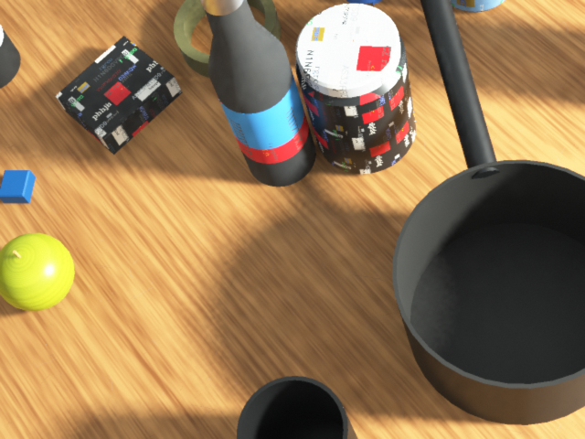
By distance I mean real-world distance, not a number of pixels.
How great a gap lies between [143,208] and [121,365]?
5.58 inches

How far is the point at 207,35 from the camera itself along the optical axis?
0.963m

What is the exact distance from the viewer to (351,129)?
798mm

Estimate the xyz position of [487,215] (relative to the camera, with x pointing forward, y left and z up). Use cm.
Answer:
(80.5, -15.2, 0.3)

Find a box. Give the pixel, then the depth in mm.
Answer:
(119, 94), 916 mm

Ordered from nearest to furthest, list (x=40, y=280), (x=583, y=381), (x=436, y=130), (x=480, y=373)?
(x=583, y=381) < (x=480, y=373) < (x=40, y=280) < (x=436, y=130)

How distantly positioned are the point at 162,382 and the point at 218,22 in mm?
290

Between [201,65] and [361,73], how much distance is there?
21.7 centimetres

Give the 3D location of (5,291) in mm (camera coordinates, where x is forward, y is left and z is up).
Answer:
(824, 229, -57)

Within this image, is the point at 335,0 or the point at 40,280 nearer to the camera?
the point at 40,280

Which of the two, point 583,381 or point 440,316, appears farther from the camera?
point 440,316

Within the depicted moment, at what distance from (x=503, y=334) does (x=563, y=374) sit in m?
0.053

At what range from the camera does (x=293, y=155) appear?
0.841m

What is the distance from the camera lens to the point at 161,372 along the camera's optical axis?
2.684 ft

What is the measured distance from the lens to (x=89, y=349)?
839 mm

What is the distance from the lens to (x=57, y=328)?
2.797 ft

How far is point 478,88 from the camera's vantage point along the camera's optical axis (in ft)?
2.902

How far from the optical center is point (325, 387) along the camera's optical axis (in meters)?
0.689
